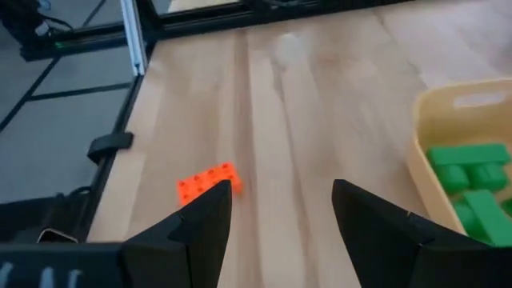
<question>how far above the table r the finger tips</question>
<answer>5.5 in</answer>
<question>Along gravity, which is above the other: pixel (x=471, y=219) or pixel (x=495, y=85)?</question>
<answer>pixel (x=495, y=85)</answer>
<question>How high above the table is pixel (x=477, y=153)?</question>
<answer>1.3 in</answer>
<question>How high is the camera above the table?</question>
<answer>9.4 in</answer>
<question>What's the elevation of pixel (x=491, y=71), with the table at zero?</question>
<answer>0.0 in</answer>
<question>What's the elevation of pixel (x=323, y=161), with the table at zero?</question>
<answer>0.0 in</answer>
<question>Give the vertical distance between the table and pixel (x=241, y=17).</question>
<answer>0.7 in</answer>
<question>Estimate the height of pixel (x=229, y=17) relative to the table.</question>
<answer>0.7 in</answer>
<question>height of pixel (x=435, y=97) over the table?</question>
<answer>2.8 in</answer>
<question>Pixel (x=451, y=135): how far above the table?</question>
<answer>0.7 in</answer>
